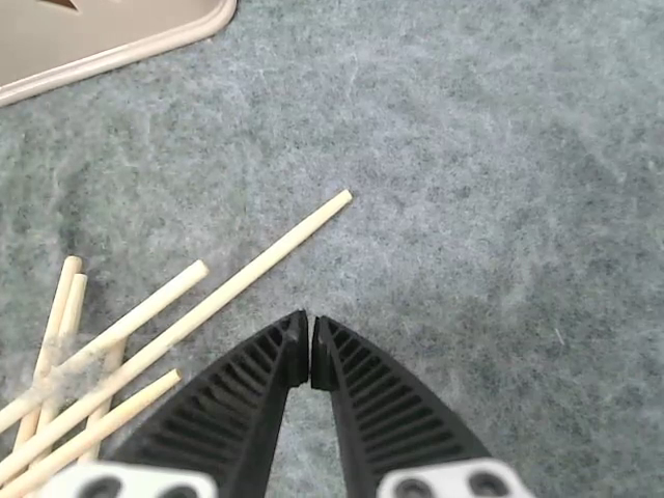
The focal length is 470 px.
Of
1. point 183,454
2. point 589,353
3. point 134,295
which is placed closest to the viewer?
point 183,454

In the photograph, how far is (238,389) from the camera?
98 millimetres

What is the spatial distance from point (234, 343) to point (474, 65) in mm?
138

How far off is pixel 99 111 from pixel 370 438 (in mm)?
185

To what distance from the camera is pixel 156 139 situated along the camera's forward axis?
7.58 inches

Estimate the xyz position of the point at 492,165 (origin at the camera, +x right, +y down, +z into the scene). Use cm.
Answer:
(5.4, -3.0, 16.8)

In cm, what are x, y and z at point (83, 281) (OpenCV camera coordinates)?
(-9.2, 1.1, 16.8)

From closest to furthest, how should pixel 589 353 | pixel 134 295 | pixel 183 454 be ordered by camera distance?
pixel 183 454 < pixel 589 353 < pixel 134 295

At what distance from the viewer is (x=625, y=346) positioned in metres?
0.142

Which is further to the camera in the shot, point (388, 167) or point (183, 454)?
point (388, 167)

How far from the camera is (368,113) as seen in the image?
0.599ft

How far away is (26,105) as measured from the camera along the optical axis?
21.0 centimetres

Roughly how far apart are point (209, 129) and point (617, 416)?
17.4 cm

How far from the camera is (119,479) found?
71mm

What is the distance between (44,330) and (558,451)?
177mm

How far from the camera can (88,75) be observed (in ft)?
0.680

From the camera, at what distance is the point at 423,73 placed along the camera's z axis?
0.184 metres

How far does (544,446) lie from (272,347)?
0.085 metres

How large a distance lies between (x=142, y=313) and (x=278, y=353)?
7.1 cm

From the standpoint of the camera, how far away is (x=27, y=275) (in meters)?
0.180

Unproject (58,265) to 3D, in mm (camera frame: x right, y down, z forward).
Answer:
(-108, 6, 179)

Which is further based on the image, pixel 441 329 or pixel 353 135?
pixel 353 135

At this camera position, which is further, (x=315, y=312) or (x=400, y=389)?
(x=315, y=312)
